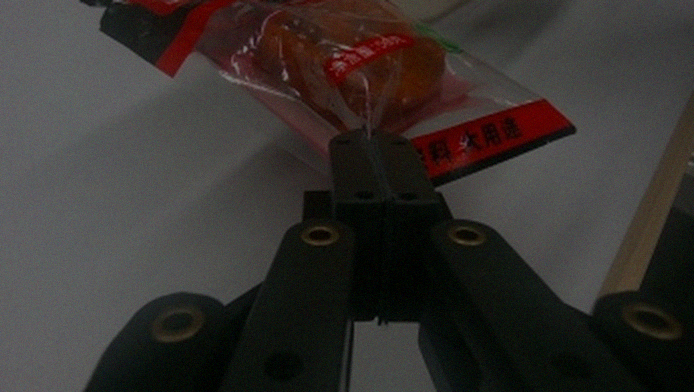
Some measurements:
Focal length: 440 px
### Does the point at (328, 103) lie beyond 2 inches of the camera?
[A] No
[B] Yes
B

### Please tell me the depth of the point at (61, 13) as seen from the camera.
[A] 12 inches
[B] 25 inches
A

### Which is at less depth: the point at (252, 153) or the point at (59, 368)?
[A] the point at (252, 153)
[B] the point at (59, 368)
B

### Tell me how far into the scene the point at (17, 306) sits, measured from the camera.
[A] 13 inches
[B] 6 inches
B

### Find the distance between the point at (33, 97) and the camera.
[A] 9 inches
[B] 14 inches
A

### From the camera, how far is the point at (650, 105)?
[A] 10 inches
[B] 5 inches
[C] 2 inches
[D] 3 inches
A

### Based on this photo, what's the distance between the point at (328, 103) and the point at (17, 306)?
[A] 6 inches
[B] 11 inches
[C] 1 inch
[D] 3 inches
A

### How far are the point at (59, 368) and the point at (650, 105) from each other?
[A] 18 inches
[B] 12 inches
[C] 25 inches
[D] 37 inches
B

